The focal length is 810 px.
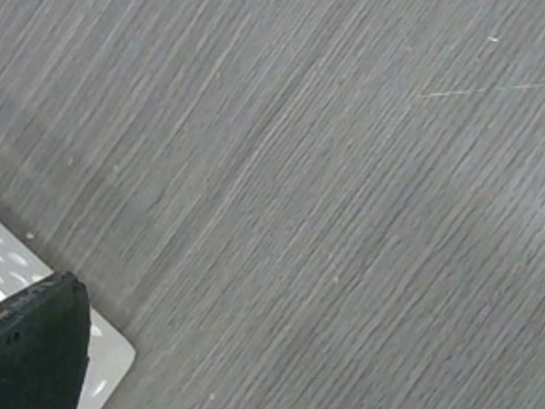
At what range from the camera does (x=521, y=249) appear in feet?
0.937

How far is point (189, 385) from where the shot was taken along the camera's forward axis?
0.325 metres

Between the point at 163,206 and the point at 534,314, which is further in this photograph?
the point at 163,206

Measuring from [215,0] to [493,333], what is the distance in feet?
0.573

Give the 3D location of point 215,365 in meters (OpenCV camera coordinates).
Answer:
(-0.022, 0.063, 0.322)

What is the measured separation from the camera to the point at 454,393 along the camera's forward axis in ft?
0.948

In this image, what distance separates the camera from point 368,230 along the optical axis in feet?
1.003

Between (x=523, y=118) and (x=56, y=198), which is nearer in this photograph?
(x=523, y=118)

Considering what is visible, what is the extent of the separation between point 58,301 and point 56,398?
1.6 cm

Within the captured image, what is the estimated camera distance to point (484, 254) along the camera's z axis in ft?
0.952

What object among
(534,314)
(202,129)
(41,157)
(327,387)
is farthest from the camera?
(41,157)

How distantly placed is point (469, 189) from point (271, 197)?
0.255 ft

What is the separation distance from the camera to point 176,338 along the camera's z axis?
329mm

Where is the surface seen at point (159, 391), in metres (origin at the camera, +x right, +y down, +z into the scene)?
(-0.045, 0.075, 0.329)

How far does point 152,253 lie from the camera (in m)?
0.336

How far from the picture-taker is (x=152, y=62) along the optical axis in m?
0.345

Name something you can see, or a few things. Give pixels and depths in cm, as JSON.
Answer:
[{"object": "counter", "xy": [476, 17], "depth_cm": 29.9}]

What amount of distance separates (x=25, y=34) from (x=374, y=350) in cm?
20.9
